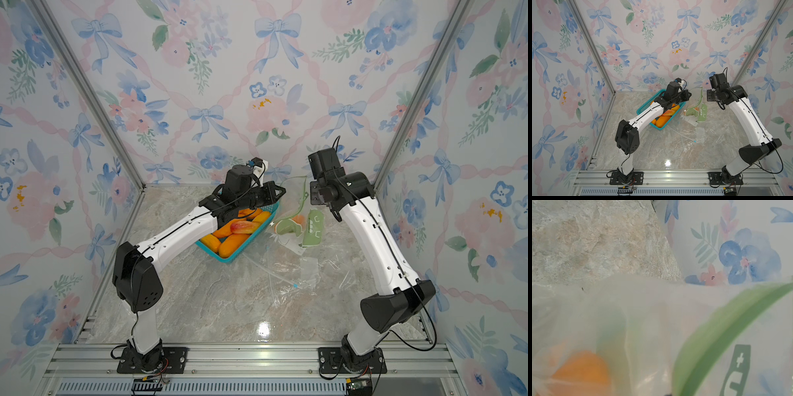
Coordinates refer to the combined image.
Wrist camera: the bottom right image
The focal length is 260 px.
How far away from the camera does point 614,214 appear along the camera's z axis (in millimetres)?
550

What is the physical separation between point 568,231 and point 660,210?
32.5 centimetres

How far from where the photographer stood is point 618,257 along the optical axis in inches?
20.48

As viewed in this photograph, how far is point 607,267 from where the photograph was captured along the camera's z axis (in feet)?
1.62

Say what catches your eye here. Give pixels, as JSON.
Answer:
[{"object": "green zipper strip", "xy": [735, 319]}]

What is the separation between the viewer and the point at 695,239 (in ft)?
2.19

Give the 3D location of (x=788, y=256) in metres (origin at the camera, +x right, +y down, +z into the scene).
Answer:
(0.269, -0.084, 0.536)

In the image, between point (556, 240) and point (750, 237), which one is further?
point (750, 237)

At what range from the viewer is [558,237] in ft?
1.46

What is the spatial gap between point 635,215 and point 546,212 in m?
0.21

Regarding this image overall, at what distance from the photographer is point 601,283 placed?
18.35 inches

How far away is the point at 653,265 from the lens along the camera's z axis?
1.918ft

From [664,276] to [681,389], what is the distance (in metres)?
0.52

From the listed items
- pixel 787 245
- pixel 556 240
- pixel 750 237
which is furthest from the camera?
pixel 750 237

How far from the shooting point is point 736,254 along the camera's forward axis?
0.61 meters

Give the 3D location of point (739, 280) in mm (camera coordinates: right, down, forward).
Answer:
(185, -42, 619)

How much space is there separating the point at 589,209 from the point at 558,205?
0.212ft
